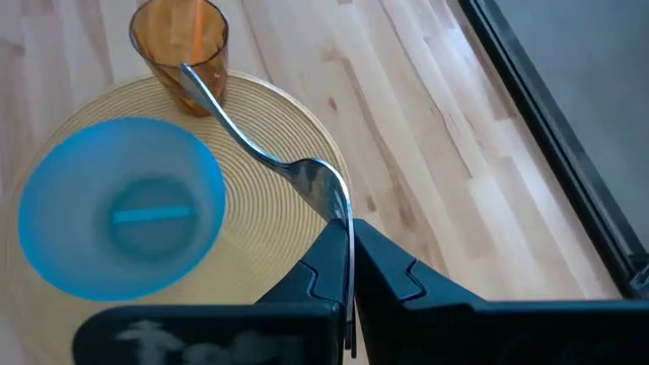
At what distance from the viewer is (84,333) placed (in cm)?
3.4

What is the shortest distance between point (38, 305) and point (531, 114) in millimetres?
642

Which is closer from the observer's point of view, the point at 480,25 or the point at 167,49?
the point at 167,49

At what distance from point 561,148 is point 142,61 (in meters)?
0.58

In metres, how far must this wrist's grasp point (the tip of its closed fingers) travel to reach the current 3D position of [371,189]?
0.31

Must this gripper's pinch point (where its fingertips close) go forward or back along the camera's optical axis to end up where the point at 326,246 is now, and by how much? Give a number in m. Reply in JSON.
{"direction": "back", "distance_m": 0.026}

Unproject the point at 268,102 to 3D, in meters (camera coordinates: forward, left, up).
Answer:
(0.425, 0.070, 0.099)

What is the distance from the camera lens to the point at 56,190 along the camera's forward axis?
0.996 feet

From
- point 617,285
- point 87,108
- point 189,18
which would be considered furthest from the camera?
point 617,285

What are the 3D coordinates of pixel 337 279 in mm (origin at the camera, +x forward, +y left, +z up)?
(67, -3, -20)

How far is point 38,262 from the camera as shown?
0.27 meters

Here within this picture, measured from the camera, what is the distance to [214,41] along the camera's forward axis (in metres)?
0.35

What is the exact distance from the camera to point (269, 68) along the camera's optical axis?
1.464 ft

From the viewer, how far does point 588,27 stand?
1480 millimetres

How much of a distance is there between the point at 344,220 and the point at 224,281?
0.942ft

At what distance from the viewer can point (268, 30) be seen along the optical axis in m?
0.47

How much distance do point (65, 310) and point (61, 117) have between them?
0.710ft

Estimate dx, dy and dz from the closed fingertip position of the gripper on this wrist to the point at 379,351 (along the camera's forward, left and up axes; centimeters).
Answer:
(-3.3, -0.3, -2.1)

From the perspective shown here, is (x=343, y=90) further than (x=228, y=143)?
Yes

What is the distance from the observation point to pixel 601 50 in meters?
1.45

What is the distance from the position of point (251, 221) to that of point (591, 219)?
44.1 centimetres

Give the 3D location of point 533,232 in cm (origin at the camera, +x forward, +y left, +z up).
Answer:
(42.6, -27.4, -6.8)

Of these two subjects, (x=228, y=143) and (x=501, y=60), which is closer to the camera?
(x=228, y=143)

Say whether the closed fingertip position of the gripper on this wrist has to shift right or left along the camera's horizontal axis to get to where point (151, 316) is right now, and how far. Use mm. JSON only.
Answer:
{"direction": "left", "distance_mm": 29}

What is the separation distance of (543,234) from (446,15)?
364 millimetres

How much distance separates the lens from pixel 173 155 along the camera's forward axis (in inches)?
13.85

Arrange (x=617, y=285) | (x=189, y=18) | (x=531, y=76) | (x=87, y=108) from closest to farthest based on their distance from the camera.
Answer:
(x=189, y=18)
(x=87, y=108)
(x=617, y=285)
(x=531, y=76)
